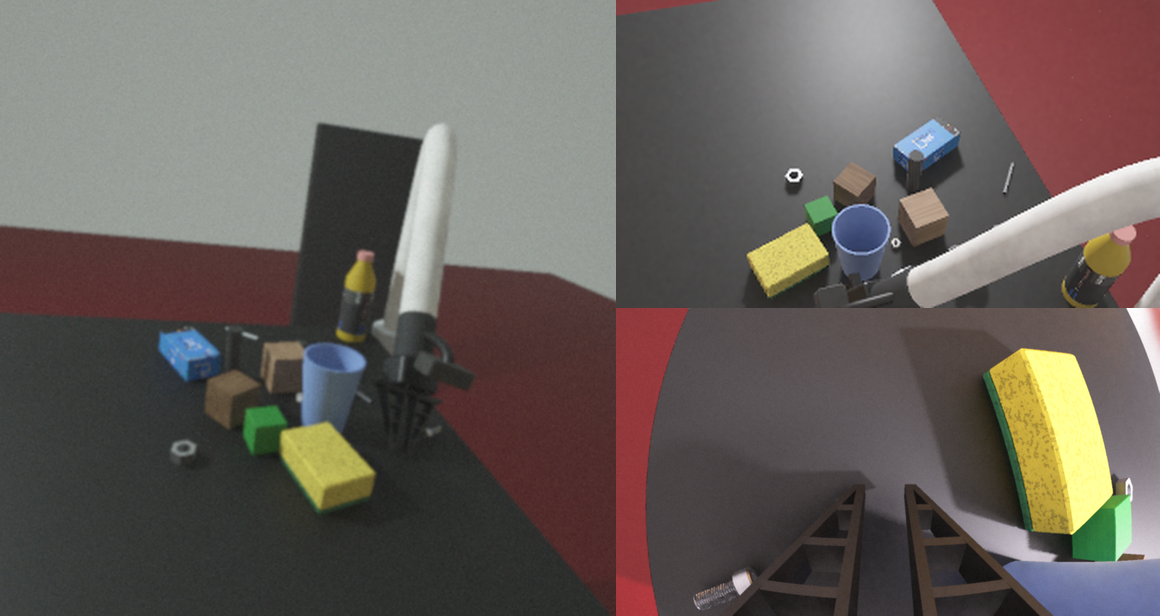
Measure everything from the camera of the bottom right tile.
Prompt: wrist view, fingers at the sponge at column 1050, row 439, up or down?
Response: up

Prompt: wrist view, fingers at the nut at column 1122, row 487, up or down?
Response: down

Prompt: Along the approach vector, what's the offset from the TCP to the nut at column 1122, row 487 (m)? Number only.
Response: 0.06

